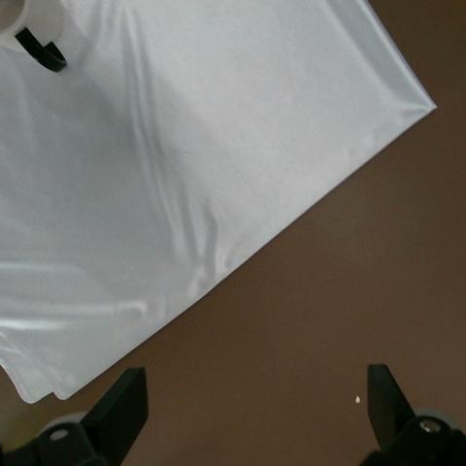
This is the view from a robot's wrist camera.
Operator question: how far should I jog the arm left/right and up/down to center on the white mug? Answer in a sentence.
The in-plane displacement between the gripper axis and the white mug amounts to 0.242 m to the left and 0.239 m up.

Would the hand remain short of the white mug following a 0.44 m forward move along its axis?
No.

